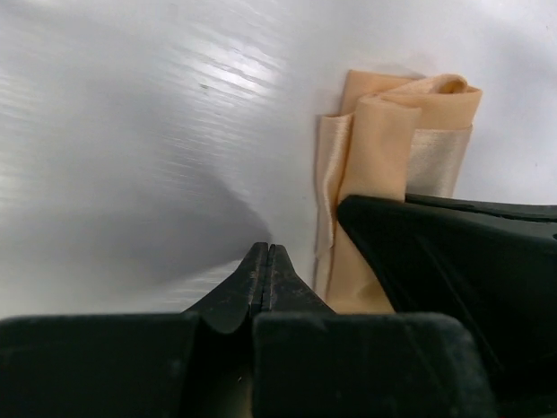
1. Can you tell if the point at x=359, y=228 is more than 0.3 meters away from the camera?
no
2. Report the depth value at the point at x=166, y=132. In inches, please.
4.6 inches
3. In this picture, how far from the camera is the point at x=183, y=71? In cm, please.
11.2 centimeters
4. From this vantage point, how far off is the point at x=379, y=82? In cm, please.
14.1 centimeters
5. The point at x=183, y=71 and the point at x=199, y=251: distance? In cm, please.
6.7 centimeters
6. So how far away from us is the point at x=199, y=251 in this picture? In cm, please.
13.9 centimeters
